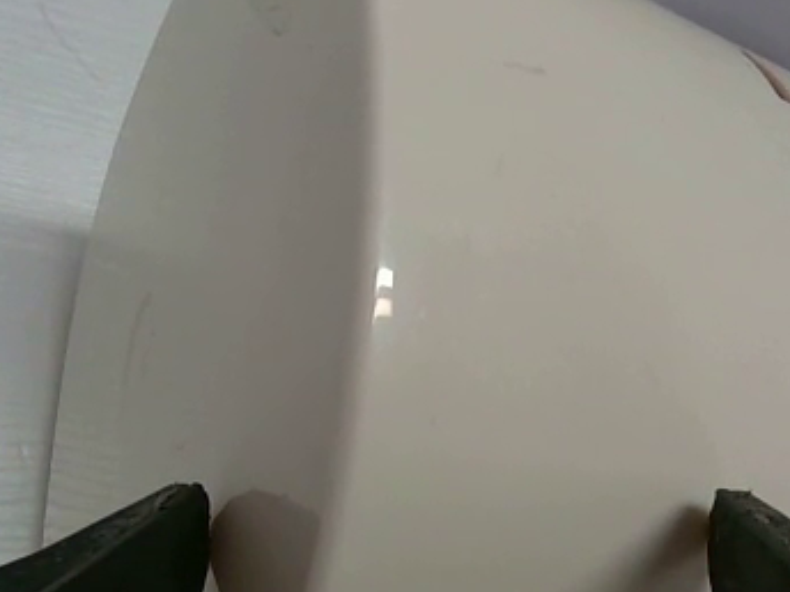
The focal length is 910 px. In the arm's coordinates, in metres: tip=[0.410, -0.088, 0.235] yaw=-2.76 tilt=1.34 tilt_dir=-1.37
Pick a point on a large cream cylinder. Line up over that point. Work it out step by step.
Large cream cylinder: at (550, 377)
Spot straight below the gripper: (453, 509)
Offset right in the image ≈ -0.003 m
Offset up in the image ≈ 0.012 m
Image right, in the arm's axes = (cos(yaw), sin(yaw)) = (cos(-2.76), sin(-2.76)) = (-0.928, -0.372)
Image up, in the arm's axes = (-sin(yaw), cos(yaw)) = (0.372, -0.928)
Move = offset right × image right + offset up × image up = -0.003 × (-0.928, -0.372) + 0.012 × (0.372, -0.928) = (0.007, -0.010) m
Target = tip + move = (0.410, -0.088) + (0.007, -0.010) = (0.417, -0.098) m
Length of the move = √(0.007² + (-0.010)²) = 0.012 m
Lined up already (within 0.02 m)? 0.012 < 0.02, so yes
